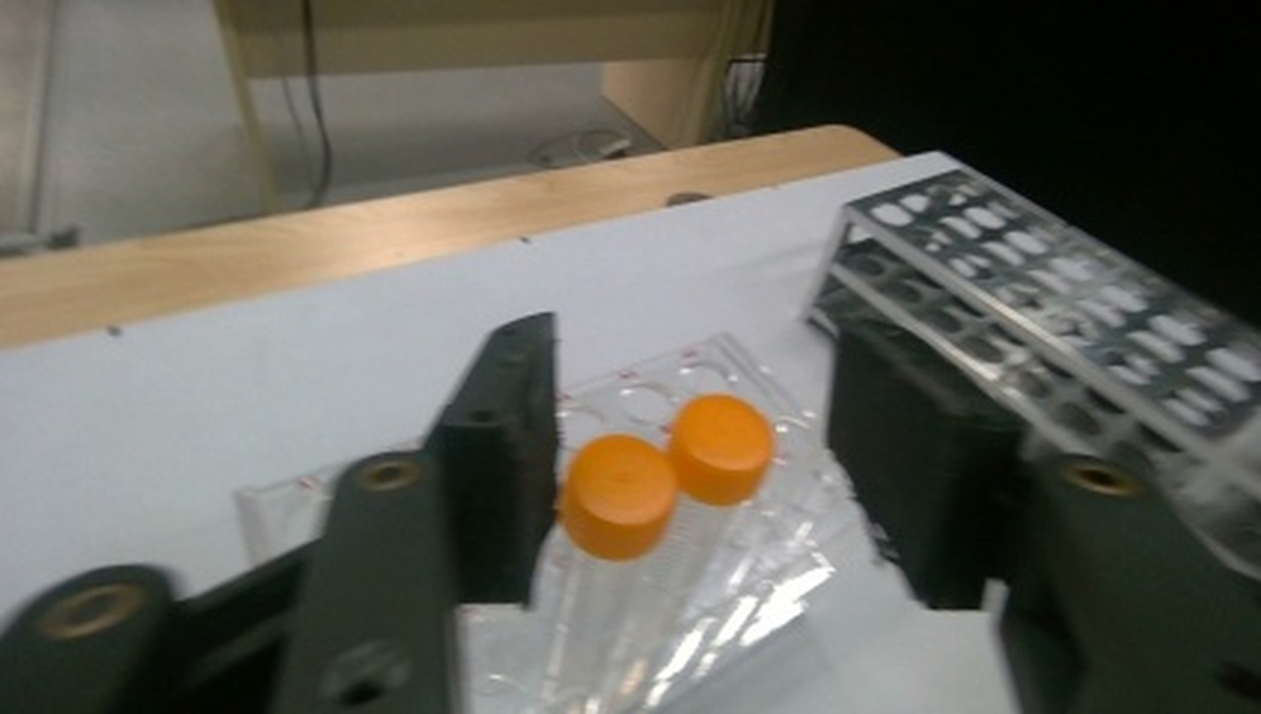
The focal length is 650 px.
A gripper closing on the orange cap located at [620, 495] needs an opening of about 2cm.
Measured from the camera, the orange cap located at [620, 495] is 11cm away.
